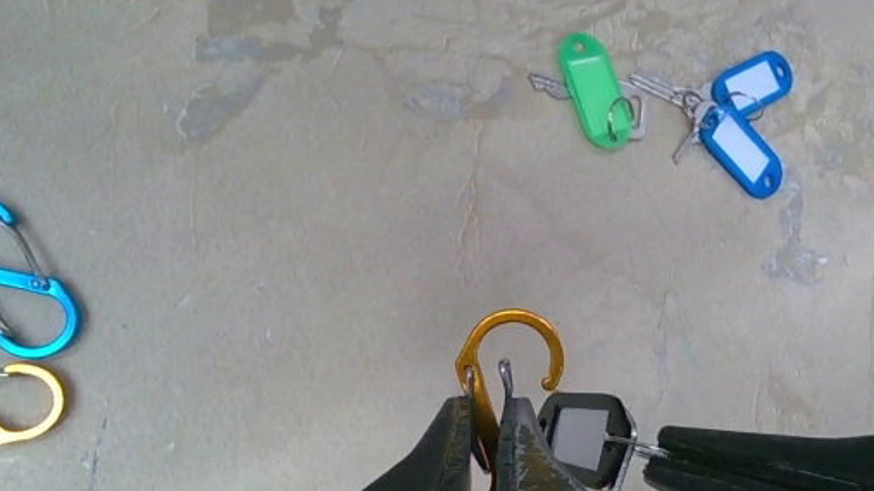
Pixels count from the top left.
**Question:** Does the blue clip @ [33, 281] appear to the left or to the right of the blue tag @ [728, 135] in the frame?
**Answer:** left

**Question:** The orange carabiner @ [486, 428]: which way does the blue tag have to move to get there, right or left?
**Answer:** left

**Question:** The blue clip stays put; to reach it, must the orange carabiner move farther from the camera or closer to it?
**Answer:** farther

**Question:** left or right: which way must the green-tagged key shift to be centred horizontally in the frame?
**Answer:** left

